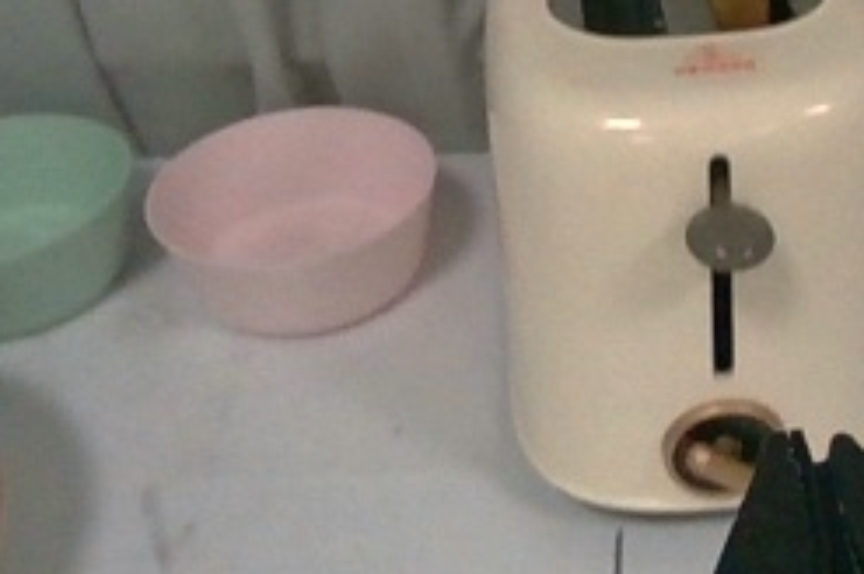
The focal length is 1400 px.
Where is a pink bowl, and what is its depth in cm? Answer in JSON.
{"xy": [295, 211], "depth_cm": 62.1}
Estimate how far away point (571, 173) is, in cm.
39.7
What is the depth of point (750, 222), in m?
0.38
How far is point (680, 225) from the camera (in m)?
0.40
